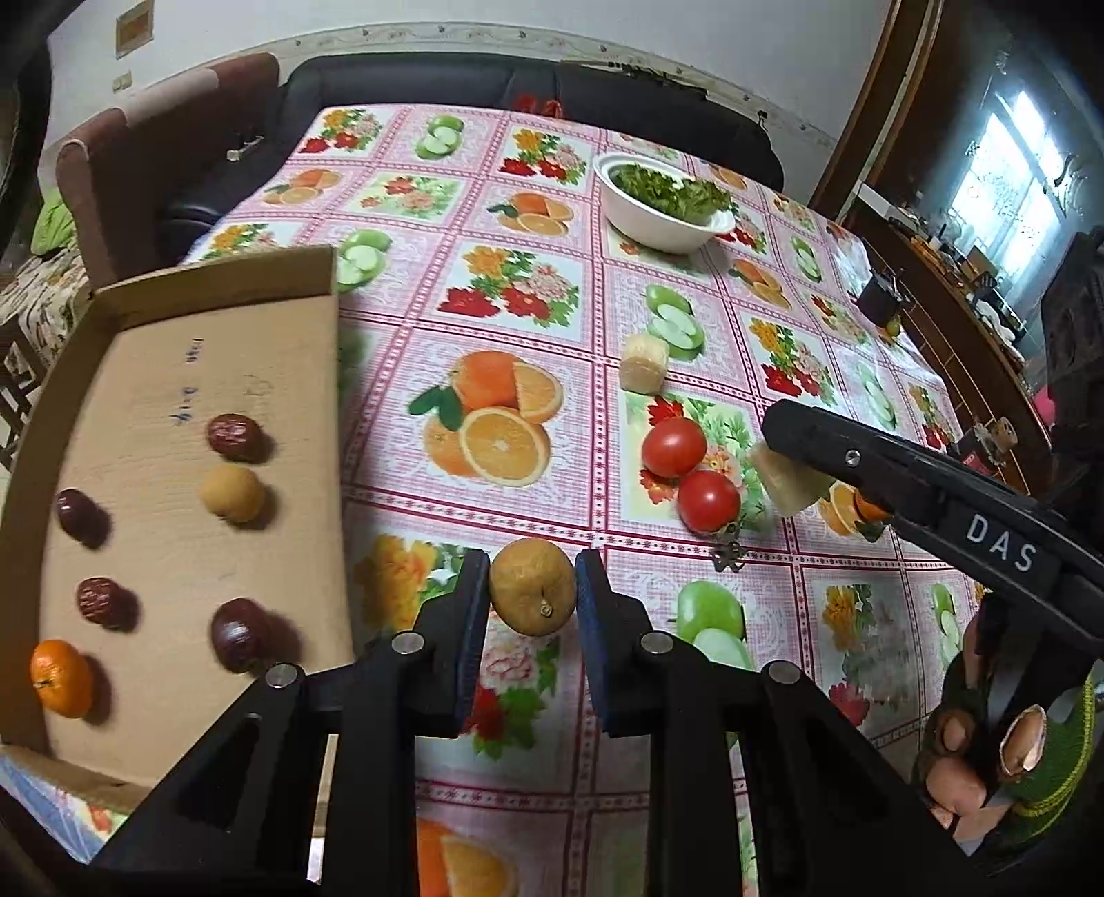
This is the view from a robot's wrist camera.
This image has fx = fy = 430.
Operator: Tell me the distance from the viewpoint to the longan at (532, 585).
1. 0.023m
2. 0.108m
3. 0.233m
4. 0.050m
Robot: 2
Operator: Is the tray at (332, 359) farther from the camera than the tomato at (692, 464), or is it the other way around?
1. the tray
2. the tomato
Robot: 2
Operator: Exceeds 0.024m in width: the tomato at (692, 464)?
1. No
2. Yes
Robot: 2
